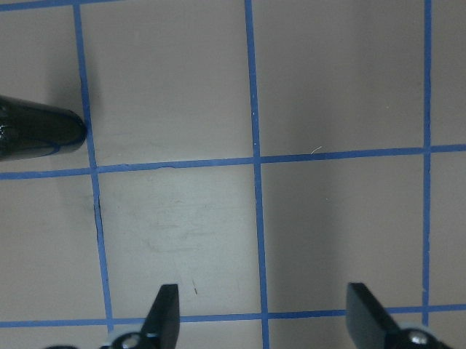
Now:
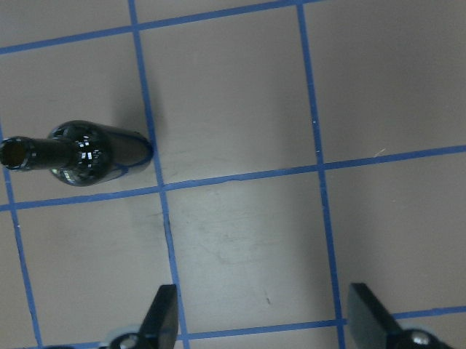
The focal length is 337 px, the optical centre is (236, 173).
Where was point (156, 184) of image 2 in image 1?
[88, 165]
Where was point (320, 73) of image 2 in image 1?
[262, 64]
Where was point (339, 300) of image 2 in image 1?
[266, 294]
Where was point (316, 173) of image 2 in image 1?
[252, 166]
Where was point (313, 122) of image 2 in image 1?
[252, 114]
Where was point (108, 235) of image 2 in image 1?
[36, 214]
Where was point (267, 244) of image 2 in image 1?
[198, 234]
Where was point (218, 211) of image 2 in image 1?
[151, 197]
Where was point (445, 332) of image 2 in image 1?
hidden
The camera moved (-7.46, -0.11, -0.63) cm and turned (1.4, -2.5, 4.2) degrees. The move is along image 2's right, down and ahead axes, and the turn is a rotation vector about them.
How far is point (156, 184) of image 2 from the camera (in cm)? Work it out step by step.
Same point in image 1: (88, 165)
Lens distortion: small
With the camera's turn undone = (88, 165) rotated by (-1.4, 2.5, -4.2) degrees = (105, 183)
Parallax in x = 105 − 156 = -51 px
Pixels from centre = 105 − 236 = -131 px
Depth = (focal length × move right − pixels from centre × move ahead) ÷ parallax = (337 × (-7.46) − (-131) × (-0.63)) ÷ (-51) = (-2514.02 − 82.53) ÷ (-51) = -2596.55 ÷ (-51) = 50.9 cm
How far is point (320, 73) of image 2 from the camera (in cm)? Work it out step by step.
Same point in image 1: (262, 64)
Lens distortion: small
With the camera's turn undone = (262, 64) rotated by (-1.4, 2.5, -4.2) degrees = (269, 70)
Parallax in x = 269 − 320 = -51 px
Pixels from centre = 269 − 236 = 33 px
Depth = (focal length × move right − pixels from centre × move ahead) ÷ parallax = (337 × (-7.46) − 33 × (-0.63)) ÷ (-51) = (-2514.02 − (-20.79)) ÷ (-51) = -2493.23 ÷ (-51) = 48.9 cm
